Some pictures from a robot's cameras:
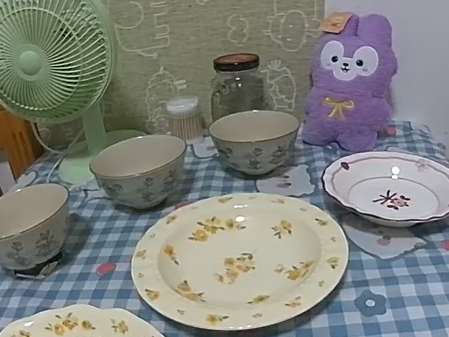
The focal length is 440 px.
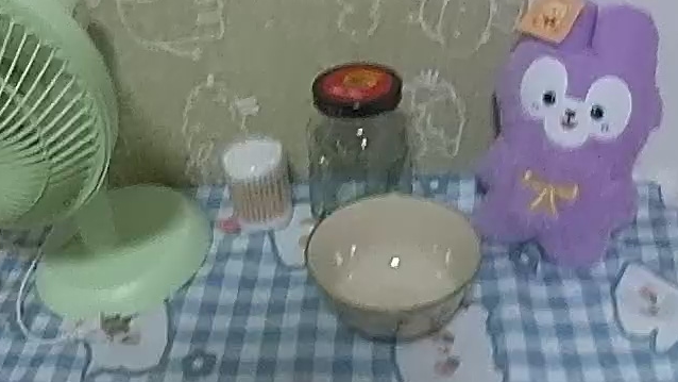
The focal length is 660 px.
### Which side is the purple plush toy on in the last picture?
right

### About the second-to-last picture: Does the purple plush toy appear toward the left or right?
right

